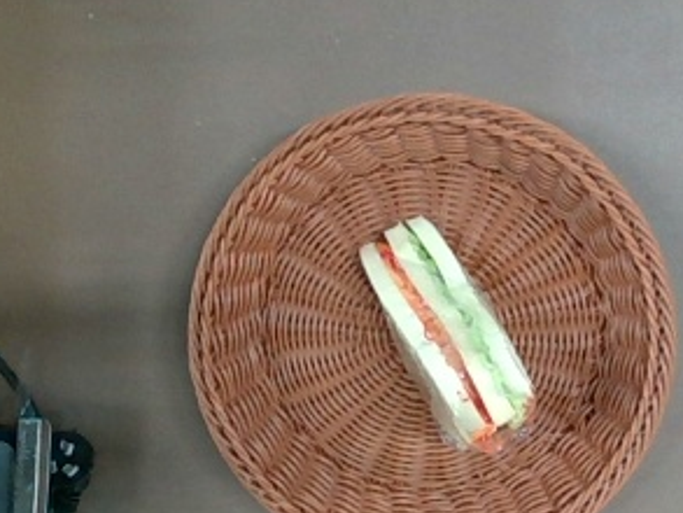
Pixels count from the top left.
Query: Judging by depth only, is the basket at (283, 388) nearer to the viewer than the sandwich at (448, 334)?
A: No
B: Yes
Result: A
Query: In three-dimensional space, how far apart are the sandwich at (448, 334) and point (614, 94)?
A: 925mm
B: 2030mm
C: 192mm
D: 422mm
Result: C
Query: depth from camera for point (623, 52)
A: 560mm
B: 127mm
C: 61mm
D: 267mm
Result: A
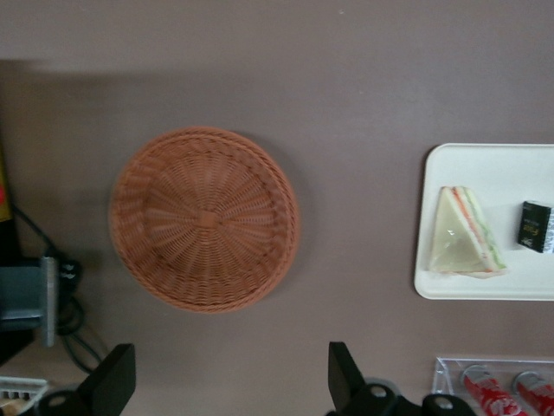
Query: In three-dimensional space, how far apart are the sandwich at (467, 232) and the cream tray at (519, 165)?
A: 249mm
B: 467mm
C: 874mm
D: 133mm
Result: D
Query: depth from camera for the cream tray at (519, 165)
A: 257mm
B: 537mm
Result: B
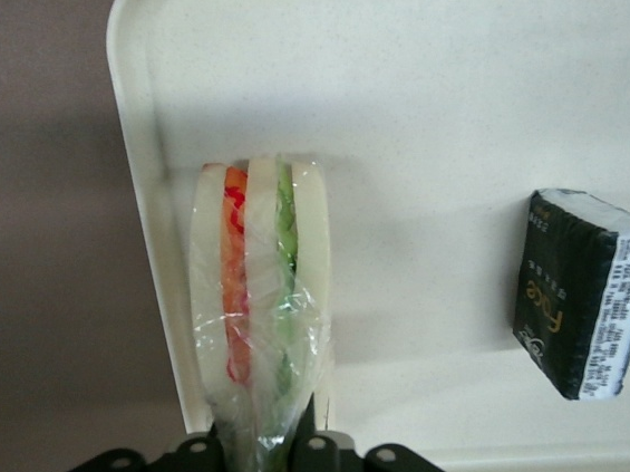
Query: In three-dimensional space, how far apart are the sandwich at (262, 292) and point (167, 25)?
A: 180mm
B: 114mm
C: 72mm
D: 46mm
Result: B
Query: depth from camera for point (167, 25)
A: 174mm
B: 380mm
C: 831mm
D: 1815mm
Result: A
